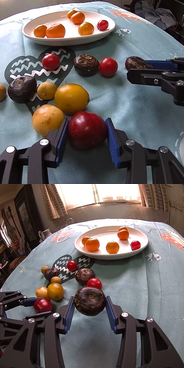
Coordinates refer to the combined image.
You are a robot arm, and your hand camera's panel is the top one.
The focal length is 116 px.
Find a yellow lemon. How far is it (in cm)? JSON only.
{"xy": [71, 98], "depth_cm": 12.7}
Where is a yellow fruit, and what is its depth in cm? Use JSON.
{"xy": [47, 119], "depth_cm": 10.9}
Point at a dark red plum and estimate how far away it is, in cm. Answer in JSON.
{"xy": [88, 130], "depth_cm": 9.6}
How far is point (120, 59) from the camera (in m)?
0.210
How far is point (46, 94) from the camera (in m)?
0.146
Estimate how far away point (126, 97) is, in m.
0.164
